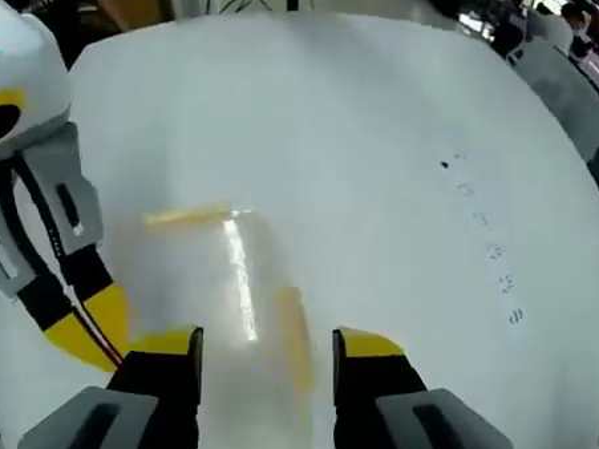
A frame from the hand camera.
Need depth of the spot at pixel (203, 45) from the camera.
41.2 cm
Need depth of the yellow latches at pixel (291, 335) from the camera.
21.8 cm
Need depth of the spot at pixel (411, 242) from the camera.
27.0 cm
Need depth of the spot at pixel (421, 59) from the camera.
47.9 cm
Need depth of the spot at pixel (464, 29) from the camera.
285.5 cm
